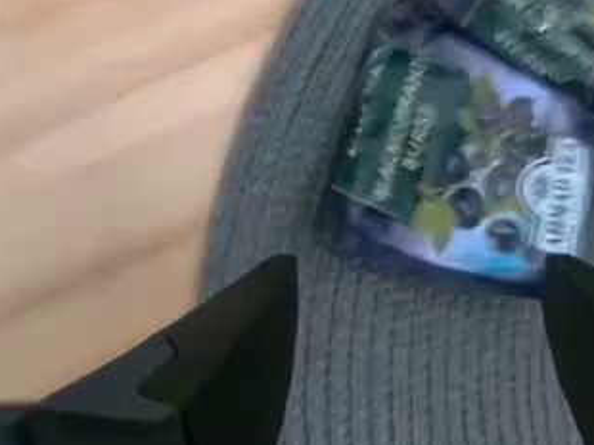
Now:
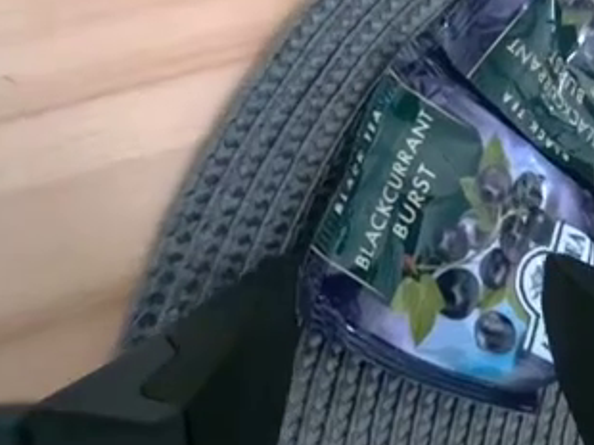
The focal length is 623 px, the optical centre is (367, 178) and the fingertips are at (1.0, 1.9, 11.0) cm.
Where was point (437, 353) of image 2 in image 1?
[459, 260]
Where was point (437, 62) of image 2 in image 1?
[425, 16]
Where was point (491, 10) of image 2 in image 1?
out of view
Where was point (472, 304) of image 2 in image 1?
[480, 215]
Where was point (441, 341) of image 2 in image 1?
[460, 249]
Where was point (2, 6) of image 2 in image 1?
[95, 14]
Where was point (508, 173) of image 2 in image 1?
[498, 102]
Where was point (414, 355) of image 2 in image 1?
[439, 264]
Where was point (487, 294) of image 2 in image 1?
[492, 205]
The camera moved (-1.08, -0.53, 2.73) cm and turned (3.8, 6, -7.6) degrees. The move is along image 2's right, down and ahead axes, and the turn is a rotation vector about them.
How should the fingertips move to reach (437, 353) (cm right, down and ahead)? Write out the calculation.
Same point in image 1: (459, 260)
Lens distortion: small
With the camera's turn undone = (459, 260) rotated by (-3.8, -6, 7.6) degrees = (380, 309)
Parallax in x = 380 − 437 = -57 px
Pixels from centre = 380 − 367 = 13 px
Depth = (focal length × move right − pixels from centre × move ahead) / parallax = (623 × (-1.08) − 13 × 2.73) / (-57) = (-672.84 − 35.49) / (-57) = -708.33 / (-57) = 12.4 cm
Right of the camera = (x − centre x) × depth / focal length = (437 − 367) × 12.4 / 623 = 1.4 cm
Down from the camera = (y − centre y) × depth / focal length = (353 − 178) × 12.4 / 623 = 3.5 cm
From the fingertips = (right, down, depth) − fingertips = (1.4, 3.5, 12.4) − (1.0, 1.9, 11.0) = (0.4, 1.6, 1.4) cm
Between the fingers? no
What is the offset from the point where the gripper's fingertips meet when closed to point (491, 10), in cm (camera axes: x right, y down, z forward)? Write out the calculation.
Same point in image 1: out of view, so can't triangulate
Estimated depth ≈ 13.7 cm
Right of the camera = (x − centre x) × depth / focal length = (491 − 367) × 13.7 / 623 = 2.7 cm
Down from the camera = (y − centre y) × depth / focal length = (10 − 178) × 13.7 / 623 = -3.7 cm
From the fingertips = (right, down, depth) − fingertips = (2.7, -3.7, 13.7) − (1.0, 1.9, 11.0) = (1.7, -5.6, 2.7) cm
Between the fingers? no
